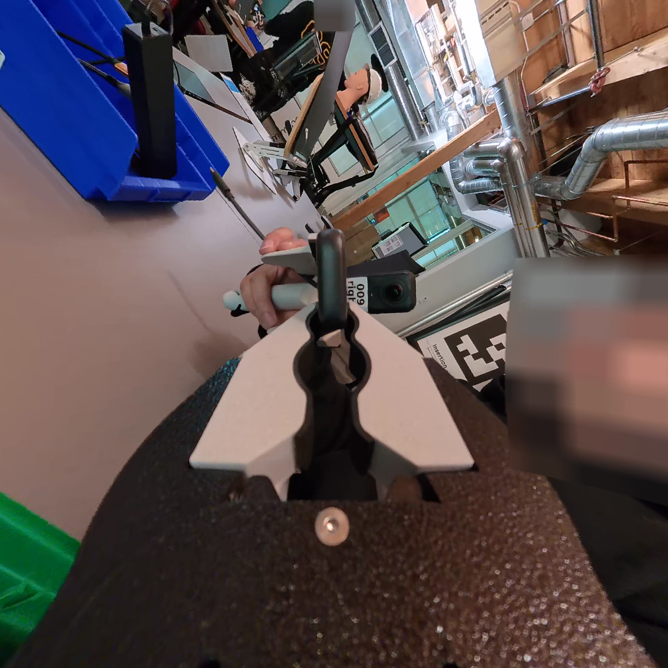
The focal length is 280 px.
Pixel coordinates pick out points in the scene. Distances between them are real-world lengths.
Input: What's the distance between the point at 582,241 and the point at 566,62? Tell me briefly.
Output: roughly 6.2 ft
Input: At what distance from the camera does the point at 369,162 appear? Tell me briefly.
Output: Maybe 8.5 ft.
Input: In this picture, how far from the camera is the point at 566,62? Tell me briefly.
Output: I'd say 9.8 ft.
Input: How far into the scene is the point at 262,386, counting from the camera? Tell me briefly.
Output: The camera is 0.3 ft from the point at 262,386.
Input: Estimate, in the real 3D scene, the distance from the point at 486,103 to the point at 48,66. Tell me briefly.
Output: Looks like 14.9 ft.
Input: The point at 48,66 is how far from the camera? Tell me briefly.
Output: It's about 0.8 ft away.
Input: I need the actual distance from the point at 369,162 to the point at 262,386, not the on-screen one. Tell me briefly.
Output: My estimate is 9.8 ft.
